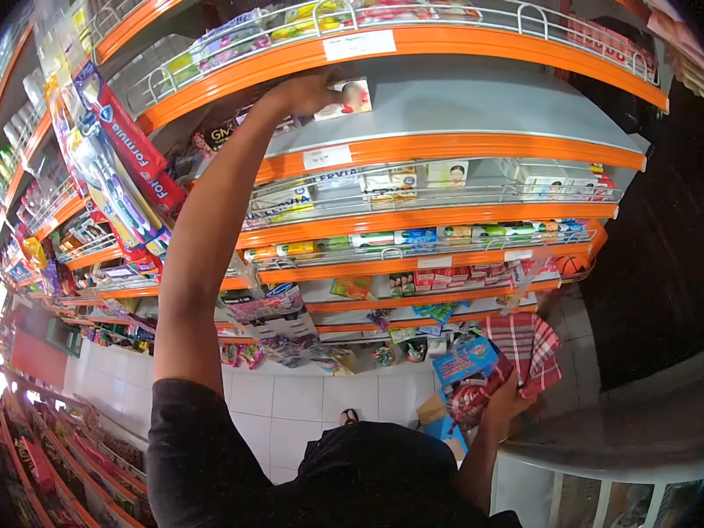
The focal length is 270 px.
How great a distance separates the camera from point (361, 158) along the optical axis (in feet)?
1.17

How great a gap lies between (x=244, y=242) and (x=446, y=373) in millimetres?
912

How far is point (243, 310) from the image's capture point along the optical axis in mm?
705

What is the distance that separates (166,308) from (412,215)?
1.317ft

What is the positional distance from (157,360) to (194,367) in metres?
0.04

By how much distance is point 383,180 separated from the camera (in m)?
0.43

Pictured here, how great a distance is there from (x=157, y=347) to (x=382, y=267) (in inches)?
18.86

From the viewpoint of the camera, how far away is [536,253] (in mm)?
670

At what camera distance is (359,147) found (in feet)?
1.12

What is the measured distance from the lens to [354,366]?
4.173 ft

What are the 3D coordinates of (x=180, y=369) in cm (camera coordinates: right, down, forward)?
(-15.3, 9.4, 19.3)

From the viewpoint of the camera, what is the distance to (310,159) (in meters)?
0.36

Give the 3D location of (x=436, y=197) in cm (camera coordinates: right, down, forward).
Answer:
(14.2, -11.1, 43.1)

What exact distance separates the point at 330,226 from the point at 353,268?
14.7 cm

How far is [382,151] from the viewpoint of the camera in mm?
347

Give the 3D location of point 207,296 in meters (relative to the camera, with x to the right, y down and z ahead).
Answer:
(-0.142, 0.031, 0.240)

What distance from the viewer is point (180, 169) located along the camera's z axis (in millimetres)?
616
